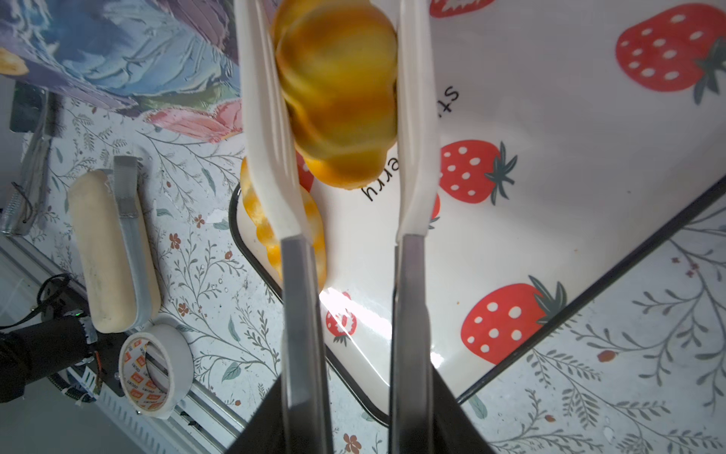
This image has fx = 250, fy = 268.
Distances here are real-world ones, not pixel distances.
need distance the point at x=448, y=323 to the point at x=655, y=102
Approximately 0.198 m.
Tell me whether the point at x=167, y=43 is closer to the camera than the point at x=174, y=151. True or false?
True
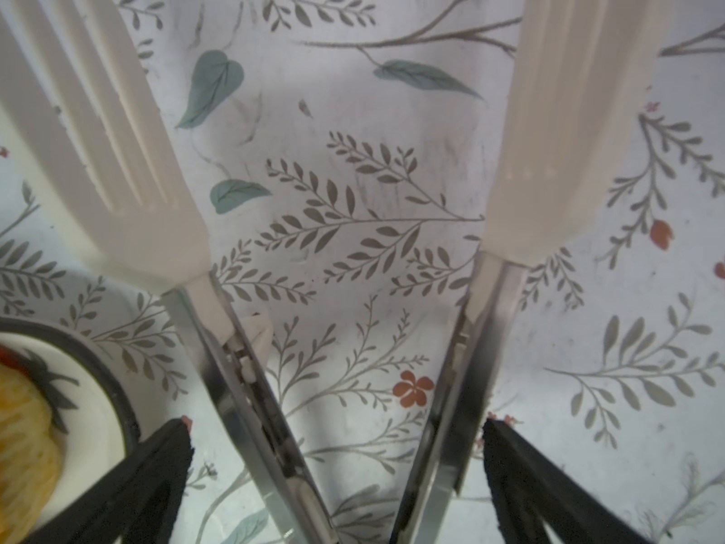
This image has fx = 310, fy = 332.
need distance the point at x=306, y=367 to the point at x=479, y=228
Approximately 0.084 m.
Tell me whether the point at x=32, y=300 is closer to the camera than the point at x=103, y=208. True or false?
False
